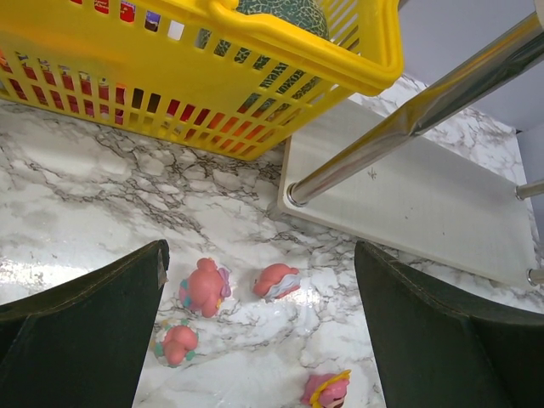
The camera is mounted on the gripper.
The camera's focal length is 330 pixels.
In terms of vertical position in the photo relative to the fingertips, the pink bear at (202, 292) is further down.
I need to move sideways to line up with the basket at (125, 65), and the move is 5 in left.
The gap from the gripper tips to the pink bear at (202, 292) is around 8 in.
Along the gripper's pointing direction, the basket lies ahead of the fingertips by 7 in.
